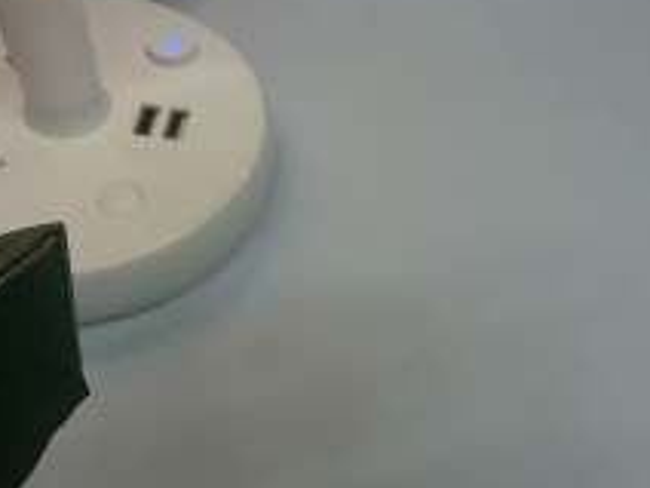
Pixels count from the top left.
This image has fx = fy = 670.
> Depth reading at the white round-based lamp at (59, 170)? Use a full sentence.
In camera coordinates, the white round-based lamp at (59, 170) has a depth of 7.2 in.
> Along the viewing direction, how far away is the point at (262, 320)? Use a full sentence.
From where the picture was taken, the point at (262, 320) is about 7.7 in away.
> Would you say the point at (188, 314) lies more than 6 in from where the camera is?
Yes.
